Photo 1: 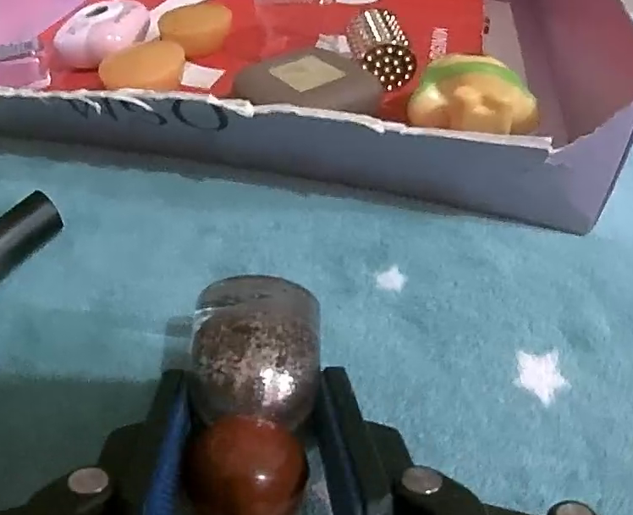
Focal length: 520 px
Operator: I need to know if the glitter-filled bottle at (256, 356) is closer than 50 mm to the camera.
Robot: No
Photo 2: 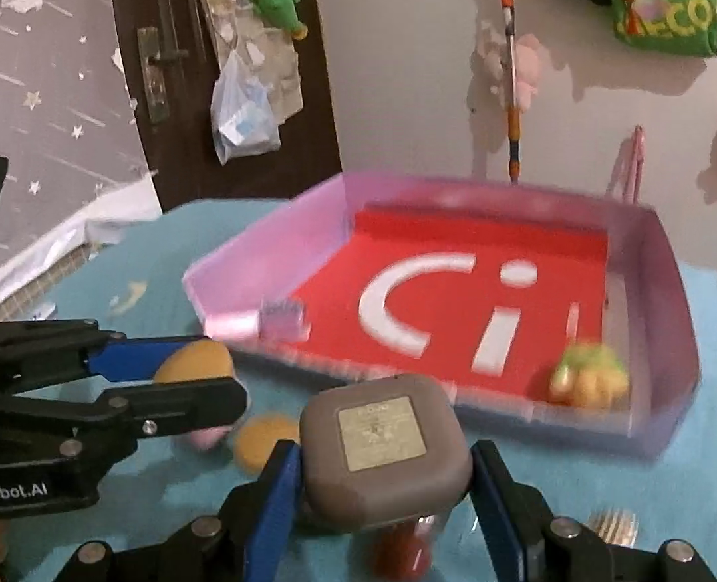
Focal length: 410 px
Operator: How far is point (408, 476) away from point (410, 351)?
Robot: 175 mm or so.
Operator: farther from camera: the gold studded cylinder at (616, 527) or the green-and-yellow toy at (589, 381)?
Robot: The green-and-yellow toy, I'd say.
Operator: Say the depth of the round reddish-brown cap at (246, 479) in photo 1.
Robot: Roughly 92 mm from the viewpoint.
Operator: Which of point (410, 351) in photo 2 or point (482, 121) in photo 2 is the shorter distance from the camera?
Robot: Point (410, 351) in photo 2, I think.
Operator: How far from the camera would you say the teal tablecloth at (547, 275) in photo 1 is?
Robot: Maybe 155 mm.
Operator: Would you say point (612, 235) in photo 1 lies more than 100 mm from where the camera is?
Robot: Yes
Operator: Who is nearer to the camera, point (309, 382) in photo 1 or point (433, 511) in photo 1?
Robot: Going with point (433, 511) in photo 1.
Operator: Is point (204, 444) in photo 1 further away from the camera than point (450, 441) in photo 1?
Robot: No
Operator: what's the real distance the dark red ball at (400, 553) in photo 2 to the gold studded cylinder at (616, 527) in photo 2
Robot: That's roughly 93 mm.
